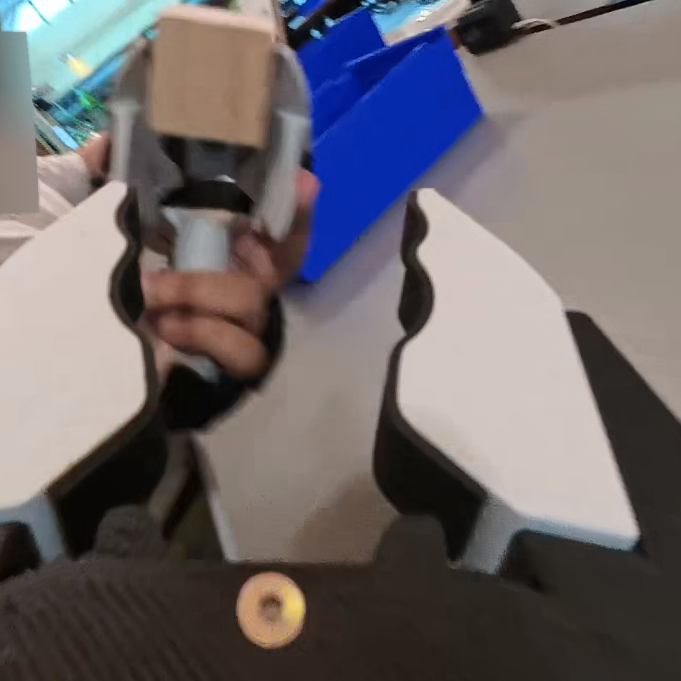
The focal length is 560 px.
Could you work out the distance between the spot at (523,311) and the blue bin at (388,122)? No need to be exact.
approx. 47 centimetres
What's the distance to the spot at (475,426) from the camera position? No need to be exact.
approx. 8 centimetres
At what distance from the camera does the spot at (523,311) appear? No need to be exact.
approx. 10 centimetres
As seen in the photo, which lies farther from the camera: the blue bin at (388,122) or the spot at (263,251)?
the blue bin at (388,122)
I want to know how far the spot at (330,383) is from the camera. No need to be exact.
approx. 41 centimetres
